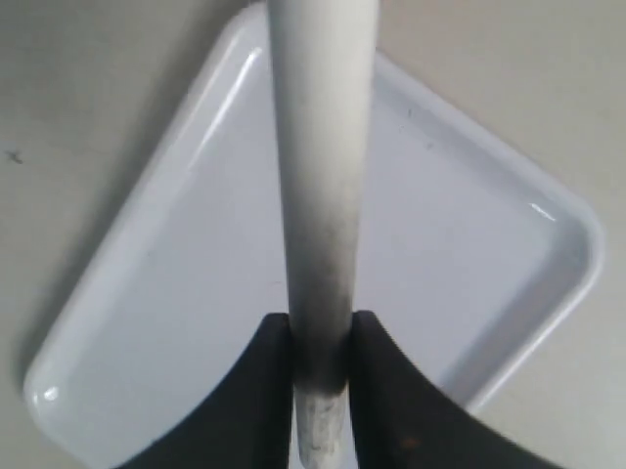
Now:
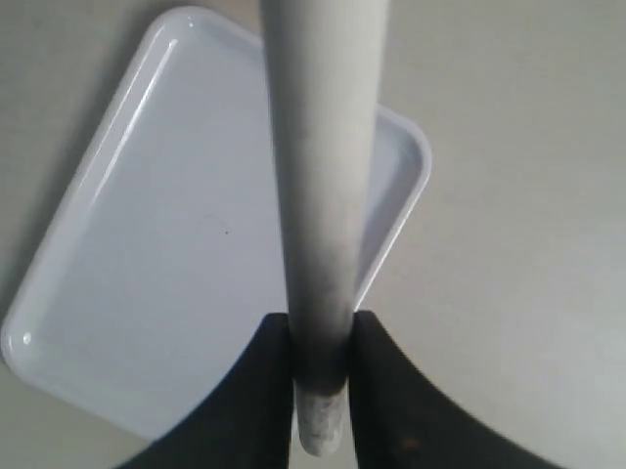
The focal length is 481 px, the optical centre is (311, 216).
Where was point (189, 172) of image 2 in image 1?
[260, 224]
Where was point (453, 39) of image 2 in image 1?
out of view
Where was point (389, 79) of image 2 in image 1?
[555, 133]
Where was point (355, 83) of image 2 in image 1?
moved
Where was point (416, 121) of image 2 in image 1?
[584, 197]
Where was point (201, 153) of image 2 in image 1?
[279, 202]
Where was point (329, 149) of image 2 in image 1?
moved
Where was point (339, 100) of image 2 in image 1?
moved
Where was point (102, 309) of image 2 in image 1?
[137, 371]
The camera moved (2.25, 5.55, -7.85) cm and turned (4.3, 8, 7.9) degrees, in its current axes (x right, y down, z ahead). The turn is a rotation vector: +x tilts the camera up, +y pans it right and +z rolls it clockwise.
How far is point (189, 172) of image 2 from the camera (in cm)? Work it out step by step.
Same point in image 1: (260, 224)
Lens distortion: small
Corrected for the turn = (260, 224) rotated by (-4.3, -8, -7.9) degrees = (195, 273)
Shift in y = 273 - 172 = 101 px
Pixels from centre = 273 - 216 = 57 px
Depth = (focal length · move down - pixels from centre · move ahead) / shift = (481 · 5.55 - 57 · (-7.85)) / 101 = (2669.55 - (-447.45)) / 101 = 3117 / 101 = 30.9 cm
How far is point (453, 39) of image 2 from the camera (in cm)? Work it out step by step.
Same point in image 1: out of view, so can't triangulate
Depth by eye ≈ 31.0 cm
